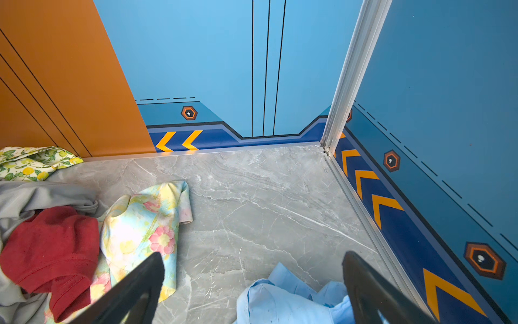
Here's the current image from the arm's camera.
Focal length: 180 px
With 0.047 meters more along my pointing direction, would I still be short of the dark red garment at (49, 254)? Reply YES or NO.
YES.
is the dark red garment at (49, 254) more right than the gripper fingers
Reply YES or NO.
NO.
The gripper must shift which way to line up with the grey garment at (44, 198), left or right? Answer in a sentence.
Aligning the TCP with the grey garment at (44, 198) requires a shift to the left.
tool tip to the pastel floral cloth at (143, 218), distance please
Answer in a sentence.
The distance from the fingertips to the pastel floral cloth at (143, 218) is 29.0 centimeters.
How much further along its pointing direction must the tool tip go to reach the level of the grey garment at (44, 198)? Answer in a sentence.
The forward offset of the grey garment at (44, 198) from the gripper's fingertips along the gripper's pointing direction is 19.9 centimeters.
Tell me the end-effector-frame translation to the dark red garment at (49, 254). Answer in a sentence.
In the end effector's own frame, reaching the dark red garment at (49, 254) takes a move of 29.4 centimeters left, 15.1 centimeters down and 11.7 centimeters forward.
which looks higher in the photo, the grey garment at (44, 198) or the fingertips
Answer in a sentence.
The grey garment at (44, 198) is higher in the photo.
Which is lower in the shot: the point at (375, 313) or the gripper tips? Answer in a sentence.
In the shot, the point at (375, 313) appears lower than the gripper tips.
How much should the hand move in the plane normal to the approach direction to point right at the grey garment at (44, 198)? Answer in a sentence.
The in-plane displacement from the gripper axis to the grey garment at (44, 198) amounts to 36.9 centimeters left and 12.1 centimeters down.
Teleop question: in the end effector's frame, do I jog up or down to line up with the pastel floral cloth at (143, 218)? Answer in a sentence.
In the gripper's frame, pointing straight at the pastel floral cloth at (143, 218) requires the gripper to move down.
